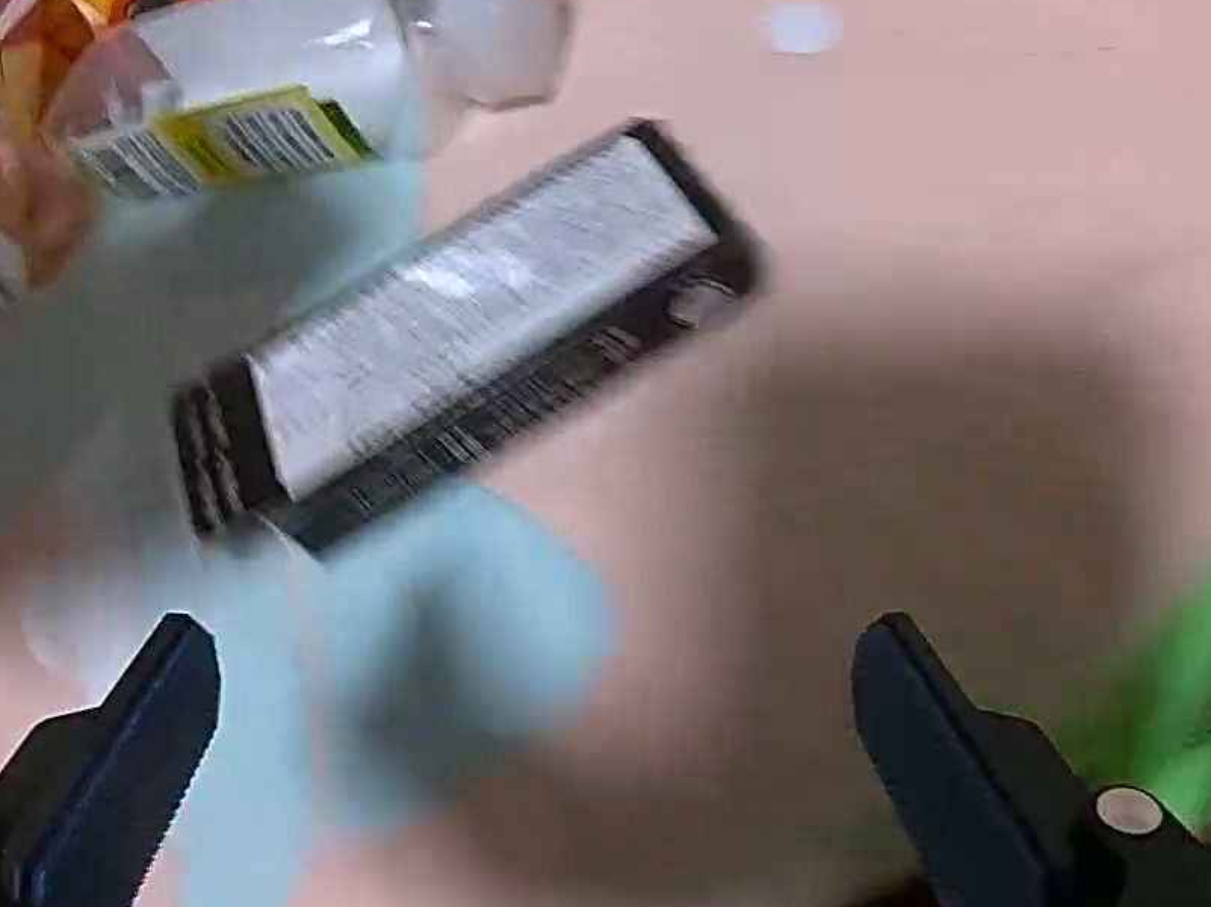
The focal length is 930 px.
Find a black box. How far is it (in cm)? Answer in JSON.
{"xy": [469, 334], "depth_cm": 18.0}
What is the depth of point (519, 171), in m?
0.23
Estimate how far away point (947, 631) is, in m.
0.14
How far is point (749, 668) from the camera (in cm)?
14.9
